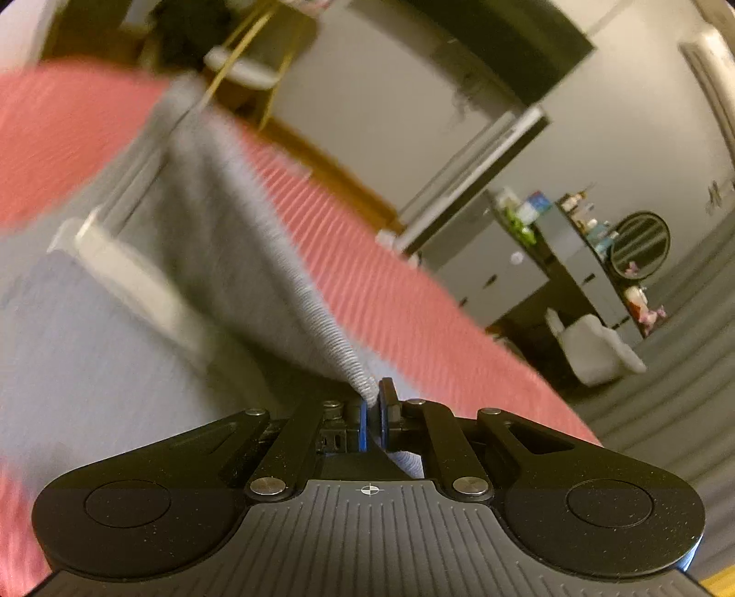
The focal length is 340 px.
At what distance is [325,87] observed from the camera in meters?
1.50

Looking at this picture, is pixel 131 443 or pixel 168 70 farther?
pixel 168 70

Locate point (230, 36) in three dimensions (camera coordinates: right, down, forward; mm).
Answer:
(-671, -1279, 1209)

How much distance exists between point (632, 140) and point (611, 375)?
114.1 cm

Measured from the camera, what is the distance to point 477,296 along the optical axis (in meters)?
1.48

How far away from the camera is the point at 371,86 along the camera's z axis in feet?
4.81

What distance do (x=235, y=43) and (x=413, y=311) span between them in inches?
64.96

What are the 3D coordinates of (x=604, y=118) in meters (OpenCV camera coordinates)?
(1.114, -0.868, 1.187)

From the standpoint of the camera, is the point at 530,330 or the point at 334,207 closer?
the point at 334,207

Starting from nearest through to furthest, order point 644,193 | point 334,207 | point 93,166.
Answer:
point 93,166 < point 334,207 < point 644,193

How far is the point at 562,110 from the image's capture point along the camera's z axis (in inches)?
48.68

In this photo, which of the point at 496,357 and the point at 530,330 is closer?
the point at 496,357

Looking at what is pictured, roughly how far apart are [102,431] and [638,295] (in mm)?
2180

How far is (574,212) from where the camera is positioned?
4.744 ft

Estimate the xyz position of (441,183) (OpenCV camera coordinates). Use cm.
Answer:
(36.4, -59.1, 164.7)

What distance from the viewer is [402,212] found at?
182.4cm

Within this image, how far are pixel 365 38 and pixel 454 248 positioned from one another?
1.12 meters

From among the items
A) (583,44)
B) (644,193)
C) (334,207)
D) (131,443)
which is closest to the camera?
(131,443)

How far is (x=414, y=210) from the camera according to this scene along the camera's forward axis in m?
1.76

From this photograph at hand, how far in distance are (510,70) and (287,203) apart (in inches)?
54.45

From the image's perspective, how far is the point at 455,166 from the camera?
1.60 m

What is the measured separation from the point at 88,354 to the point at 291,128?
1.80 metres

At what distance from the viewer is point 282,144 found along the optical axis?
1.70 m
